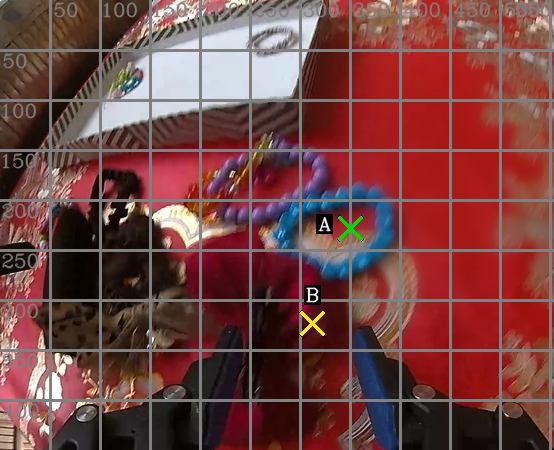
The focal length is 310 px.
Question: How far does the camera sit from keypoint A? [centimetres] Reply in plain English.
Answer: I'd say 17.2cm.

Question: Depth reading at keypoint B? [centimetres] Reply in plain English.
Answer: Somewhere near 13.6cm.

